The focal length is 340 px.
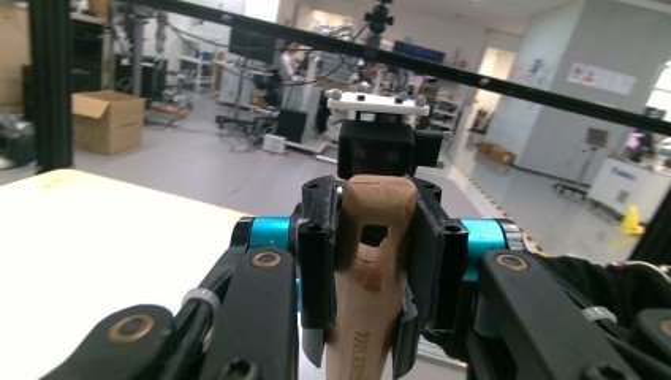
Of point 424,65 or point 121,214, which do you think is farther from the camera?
point 424,65

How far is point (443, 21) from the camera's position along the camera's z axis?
15.762 ft

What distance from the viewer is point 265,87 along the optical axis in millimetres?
3921

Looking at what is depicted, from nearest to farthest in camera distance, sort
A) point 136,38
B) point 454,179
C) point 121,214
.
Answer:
point 121,214, point 136,38, point 454,179

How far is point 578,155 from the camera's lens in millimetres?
4228

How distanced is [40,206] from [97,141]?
2.22 metres

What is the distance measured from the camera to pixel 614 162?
12.536ft

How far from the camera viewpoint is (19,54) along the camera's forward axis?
2.54m

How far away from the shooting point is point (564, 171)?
431.0 centimetres

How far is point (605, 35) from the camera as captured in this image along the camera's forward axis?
412.6cm

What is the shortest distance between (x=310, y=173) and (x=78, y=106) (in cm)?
172.4

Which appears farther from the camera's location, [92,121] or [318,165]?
[318,165]

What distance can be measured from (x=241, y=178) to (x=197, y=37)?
2.86 meters

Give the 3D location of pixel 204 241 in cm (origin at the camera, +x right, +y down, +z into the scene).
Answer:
(-19.5, 7.7, 51.2)

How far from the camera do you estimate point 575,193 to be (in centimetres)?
433.2

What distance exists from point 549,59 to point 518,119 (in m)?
0.83

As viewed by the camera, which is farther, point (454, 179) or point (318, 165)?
point (454, 179)

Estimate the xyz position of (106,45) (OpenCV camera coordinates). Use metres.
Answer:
(-2.071, -1.311, 3.083)

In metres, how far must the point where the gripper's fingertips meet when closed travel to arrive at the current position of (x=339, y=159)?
0.08

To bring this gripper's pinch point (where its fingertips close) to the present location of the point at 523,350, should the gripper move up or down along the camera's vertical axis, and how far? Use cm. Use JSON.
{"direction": "down", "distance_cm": 1.8}

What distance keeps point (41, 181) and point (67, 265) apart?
0.864 feet

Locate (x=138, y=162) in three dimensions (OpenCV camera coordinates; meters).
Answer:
(-1.376, -0.193, 2.384)

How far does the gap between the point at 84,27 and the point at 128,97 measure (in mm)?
1098

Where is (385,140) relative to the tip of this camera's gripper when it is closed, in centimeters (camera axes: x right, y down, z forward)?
(1.7, -3.4, 6.8)

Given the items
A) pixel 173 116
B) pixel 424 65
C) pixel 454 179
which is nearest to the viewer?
pixel 424 65

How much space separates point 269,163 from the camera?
9.918 ft

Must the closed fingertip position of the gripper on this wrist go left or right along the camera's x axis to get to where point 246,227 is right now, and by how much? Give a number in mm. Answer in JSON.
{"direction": "left", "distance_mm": 32}
